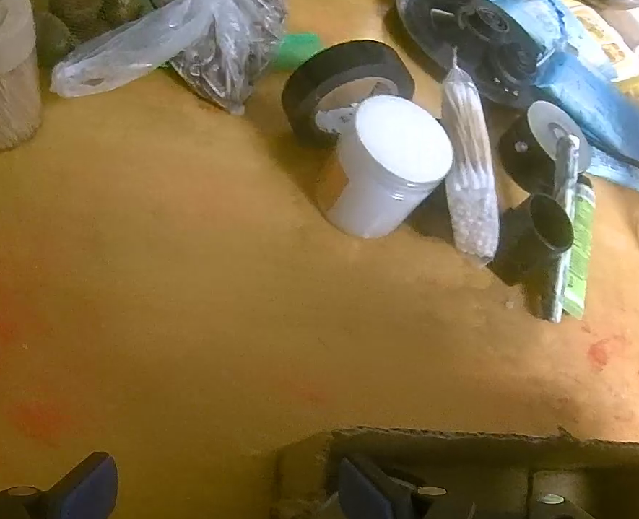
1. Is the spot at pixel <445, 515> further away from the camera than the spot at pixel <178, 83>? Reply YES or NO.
NO
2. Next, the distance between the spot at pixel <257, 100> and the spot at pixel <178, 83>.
4.3 cm
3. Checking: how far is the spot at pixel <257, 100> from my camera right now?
27.0 cm
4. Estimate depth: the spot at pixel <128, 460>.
16.6 cm
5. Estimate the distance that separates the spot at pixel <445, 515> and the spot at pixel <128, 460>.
12.4 cm
